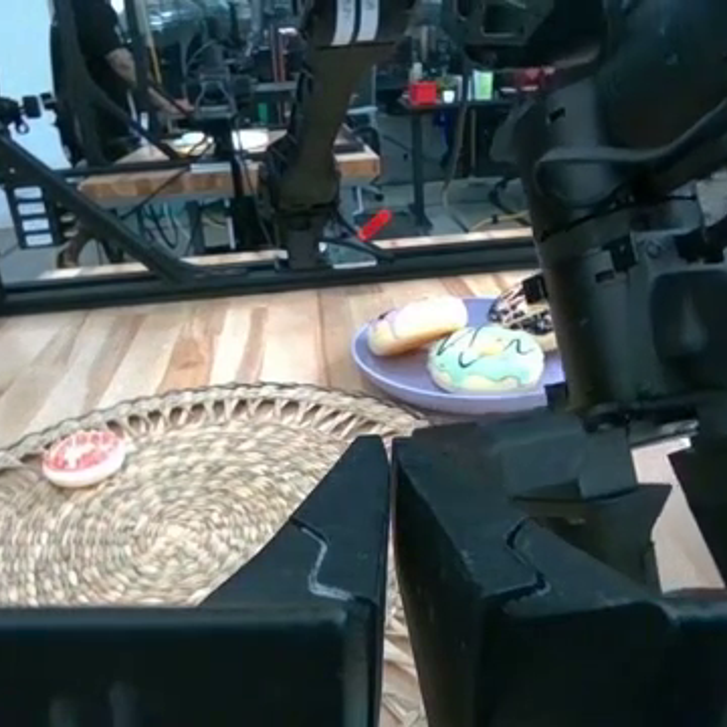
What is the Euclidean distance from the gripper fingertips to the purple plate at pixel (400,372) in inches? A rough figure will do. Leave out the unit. 16
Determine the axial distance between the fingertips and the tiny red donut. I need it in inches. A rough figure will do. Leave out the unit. 10
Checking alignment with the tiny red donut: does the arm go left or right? left
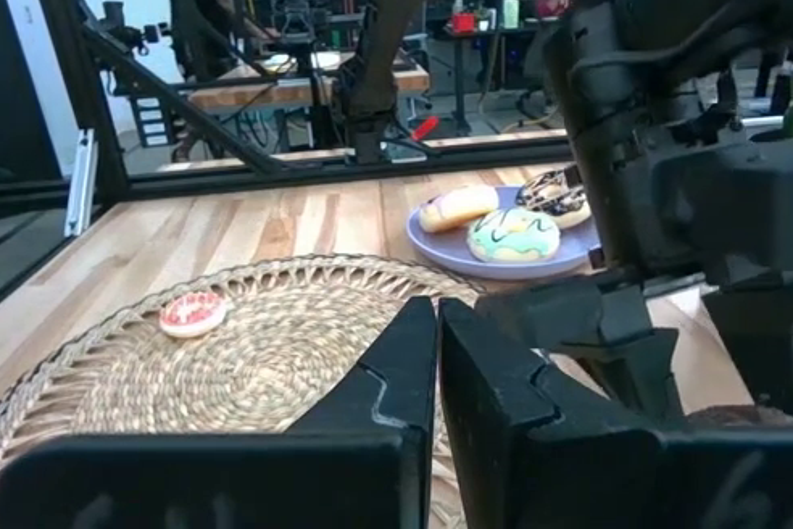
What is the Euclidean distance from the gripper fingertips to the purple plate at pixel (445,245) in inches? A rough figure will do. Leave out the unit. 16
